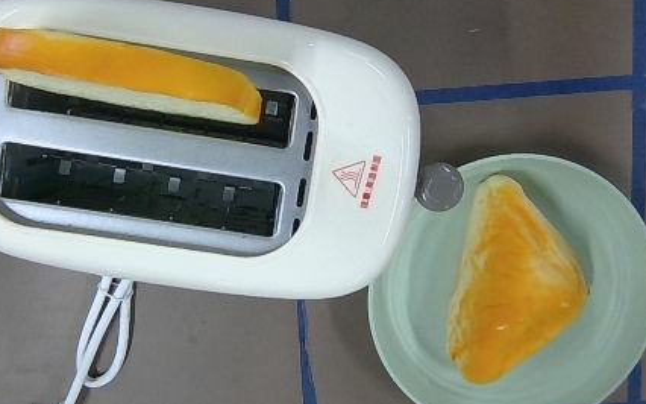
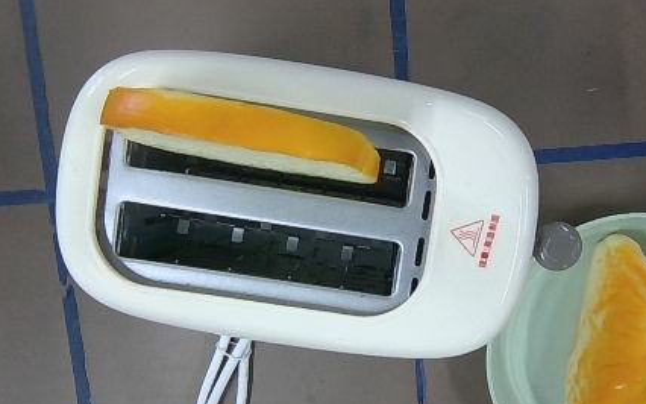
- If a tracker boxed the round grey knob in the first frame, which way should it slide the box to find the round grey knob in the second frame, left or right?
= right
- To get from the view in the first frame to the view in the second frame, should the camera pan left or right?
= left
